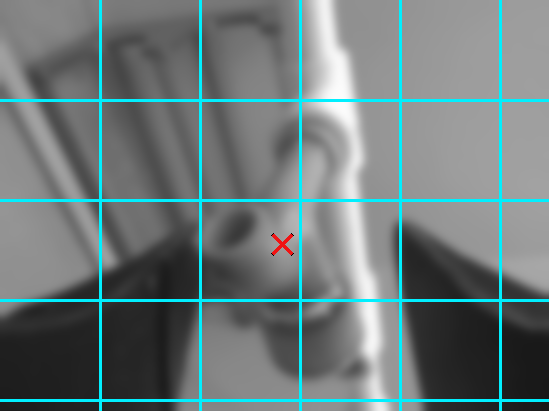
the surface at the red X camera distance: 12.3 centimeters.
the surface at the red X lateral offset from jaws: 0.4 centimeters to the left.
